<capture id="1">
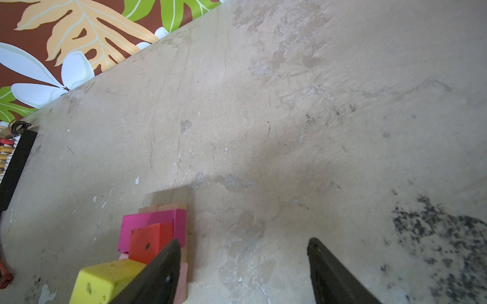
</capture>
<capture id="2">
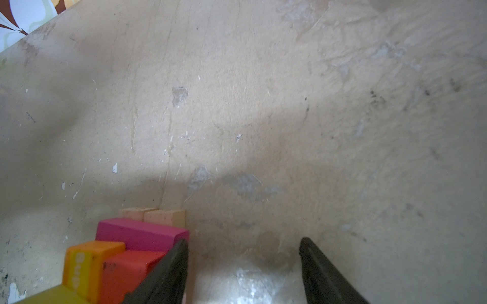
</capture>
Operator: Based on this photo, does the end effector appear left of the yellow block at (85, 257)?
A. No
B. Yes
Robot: A
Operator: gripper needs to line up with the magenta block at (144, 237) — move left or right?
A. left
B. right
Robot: A
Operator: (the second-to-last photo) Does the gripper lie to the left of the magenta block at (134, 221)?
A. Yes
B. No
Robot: B
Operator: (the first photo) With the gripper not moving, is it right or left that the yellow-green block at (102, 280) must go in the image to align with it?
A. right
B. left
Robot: A
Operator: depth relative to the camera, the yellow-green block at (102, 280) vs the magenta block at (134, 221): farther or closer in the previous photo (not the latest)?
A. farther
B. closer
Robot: B
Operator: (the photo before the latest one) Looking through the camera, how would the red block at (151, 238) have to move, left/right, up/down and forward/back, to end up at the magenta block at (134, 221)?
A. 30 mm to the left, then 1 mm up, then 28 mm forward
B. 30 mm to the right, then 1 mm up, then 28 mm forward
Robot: A
